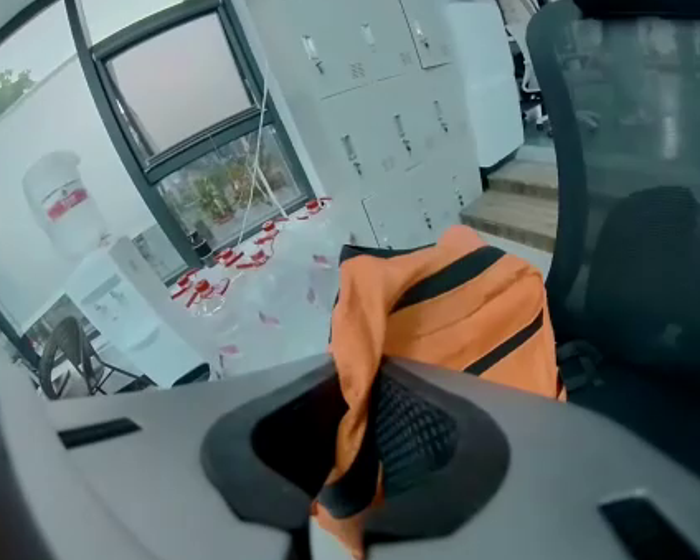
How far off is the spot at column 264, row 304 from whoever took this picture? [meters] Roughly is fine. roughly 1.03 meters
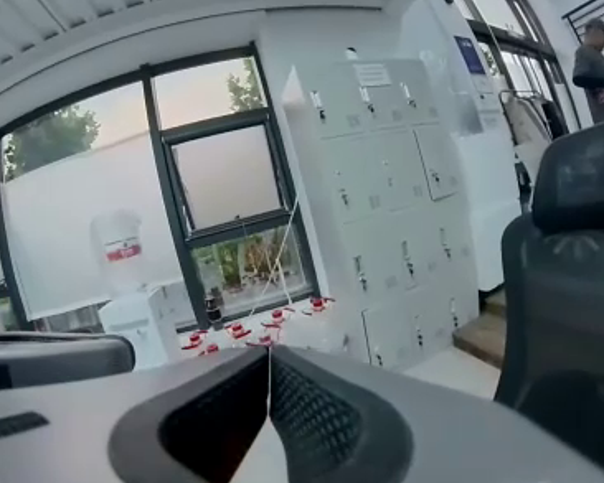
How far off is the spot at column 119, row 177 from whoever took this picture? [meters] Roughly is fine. roughly 1.59 meters
